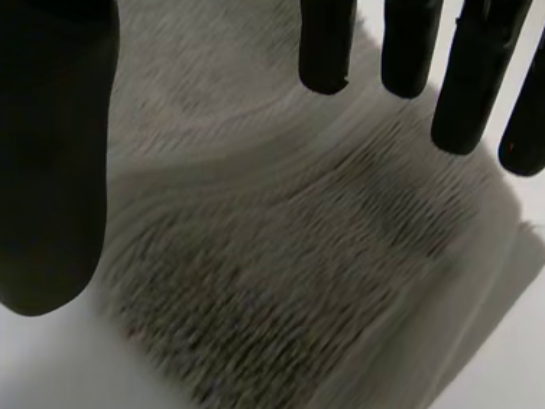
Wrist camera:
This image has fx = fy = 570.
**nearer the camera? point (450, 383) or point (534, 334)
A: point (450, 383)
B: point (534, 334)**
A: point (450, 383)

**From where this photo was taken, how far away is point (513, 369)?
A: 20.5 centimeters
B: 31.4 centimeters**
A: 20.5 centimeters

**does point (480, 403) sit further than 27 centimeters away from the lens
A: Yes
B: No**
B: No

